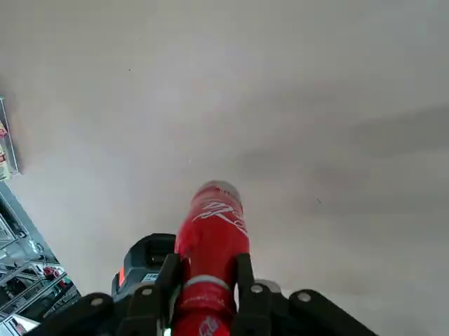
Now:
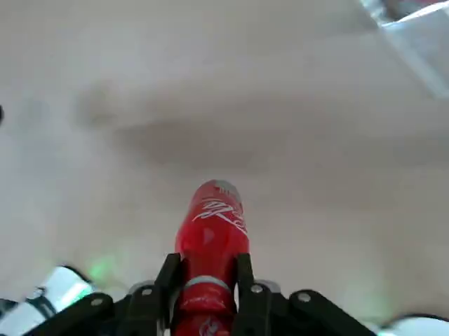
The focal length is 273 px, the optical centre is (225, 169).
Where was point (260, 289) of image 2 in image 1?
on the gripper
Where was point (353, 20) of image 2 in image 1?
out of view
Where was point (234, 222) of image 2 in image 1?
moved
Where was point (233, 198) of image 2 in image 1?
moved
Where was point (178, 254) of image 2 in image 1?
on the gripper
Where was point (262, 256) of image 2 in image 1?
[430, 287]
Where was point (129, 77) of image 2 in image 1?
[223, 75]
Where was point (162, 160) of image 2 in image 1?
[273, 172]
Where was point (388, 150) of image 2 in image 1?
out of view
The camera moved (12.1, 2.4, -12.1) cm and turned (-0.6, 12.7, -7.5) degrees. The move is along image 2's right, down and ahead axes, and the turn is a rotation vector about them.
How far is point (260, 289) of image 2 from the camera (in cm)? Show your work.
In image 1: it moves with the camera, so can't triangulate
Depth by eye ≈ 10.6 cm
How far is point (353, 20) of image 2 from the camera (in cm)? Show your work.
In image 1: out of view, so can't triangulate
Depth by eye ≈ 40.9 cm
